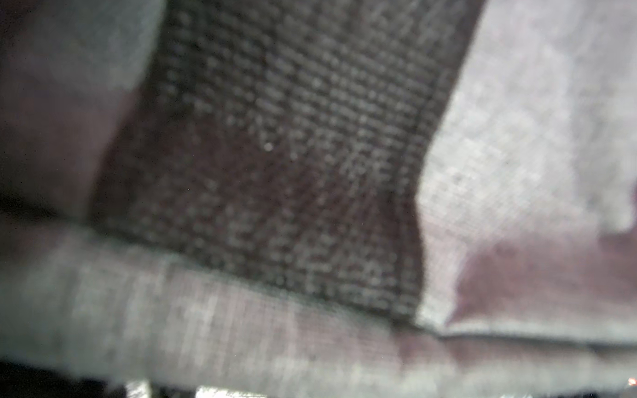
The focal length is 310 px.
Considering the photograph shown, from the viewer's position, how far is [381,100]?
55 mm

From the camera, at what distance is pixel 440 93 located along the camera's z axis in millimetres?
59

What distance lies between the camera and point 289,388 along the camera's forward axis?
75mm

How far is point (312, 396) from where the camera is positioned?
76 mm
